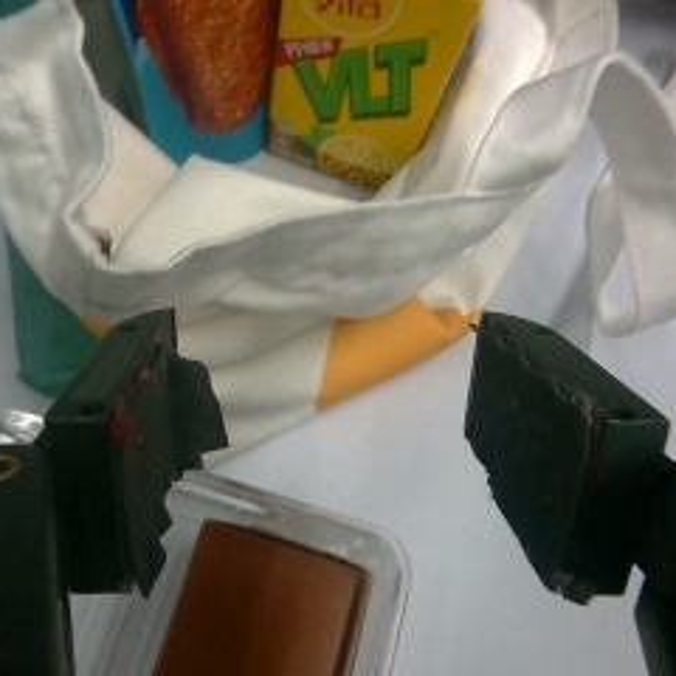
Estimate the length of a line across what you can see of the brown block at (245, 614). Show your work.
Real size: about 4.4 cm
Edges: (180, 596), (348, 643)
Apparent size = sqrt((348 - 180)^2 + (643 - 596)^2) = 174 px
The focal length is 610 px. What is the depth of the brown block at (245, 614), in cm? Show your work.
Distance = focal length * real size / apparent size = 610 * 4.4 / 174 = 15.4 cm
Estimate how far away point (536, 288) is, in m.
0.269
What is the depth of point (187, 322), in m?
0.205
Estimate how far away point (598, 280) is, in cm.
25.9
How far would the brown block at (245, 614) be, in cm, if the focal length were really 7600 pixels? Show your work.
Distance = focal length * real size / apparent size = 7600 * 4.4 / 174 = 192.2 cm
